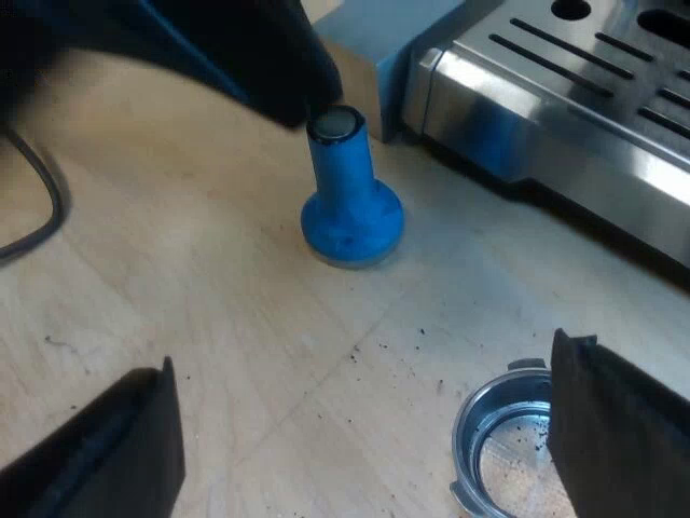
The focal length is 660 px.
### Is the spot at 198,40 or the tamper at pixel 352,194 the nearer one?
spot at 198,40

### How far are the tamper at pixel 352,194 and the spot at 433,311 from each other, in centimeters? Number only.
6

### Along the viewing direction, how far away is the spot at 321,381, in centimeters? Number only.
28

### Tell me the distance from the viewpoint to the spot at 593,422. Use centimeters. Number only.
9

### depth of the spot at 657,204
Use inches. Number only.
11

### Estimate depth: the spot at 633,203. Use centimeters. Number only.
28

